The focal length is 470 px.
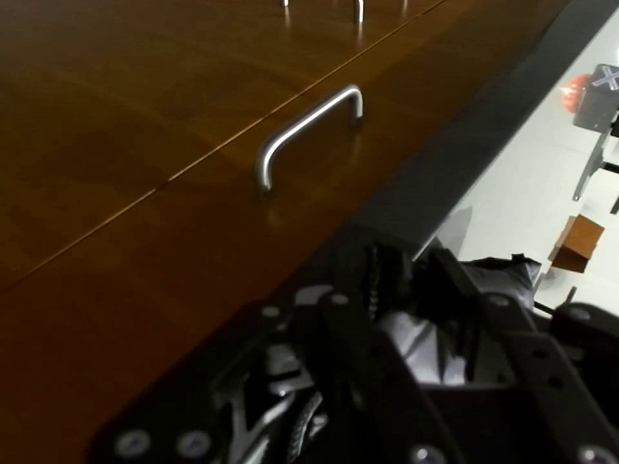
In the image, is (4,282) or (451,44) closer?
(4,282)

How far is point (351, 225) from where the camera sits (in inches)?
8.89

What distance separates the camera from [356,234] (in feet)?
0.727

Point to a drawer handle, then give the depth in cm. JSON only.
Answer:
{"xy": [309, 118], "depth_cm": 27.0}

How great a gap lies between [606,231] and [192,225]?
471.4cm

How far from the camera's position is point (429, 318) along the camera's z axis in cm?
16.3

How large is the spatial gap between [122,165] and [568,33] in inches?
13.47

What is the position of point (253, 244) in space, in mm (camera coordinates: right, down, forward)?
(-30, 7, 247)

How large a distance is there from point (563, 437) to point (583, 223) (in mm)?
4621

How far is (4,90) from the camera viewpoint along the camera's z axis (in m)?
0.405

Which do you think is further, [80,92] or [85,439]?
[80,92]

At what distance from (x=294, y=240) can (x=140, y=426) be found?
17.0cm

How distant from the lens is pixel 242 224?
0.850 ft

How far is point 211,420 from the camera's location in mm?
87

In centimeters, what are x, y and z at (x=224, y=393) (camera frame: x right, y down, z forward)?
(-1.7, 3.2, 9.3)

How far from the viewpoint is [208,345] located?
10.7 centimetres

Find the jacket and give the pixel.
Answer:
[502, 277]

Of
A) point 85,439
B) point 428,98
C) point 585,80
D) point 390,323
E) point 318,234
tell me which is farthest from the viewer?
point 585,80

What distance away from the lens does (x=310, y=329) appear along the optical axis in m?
0.122
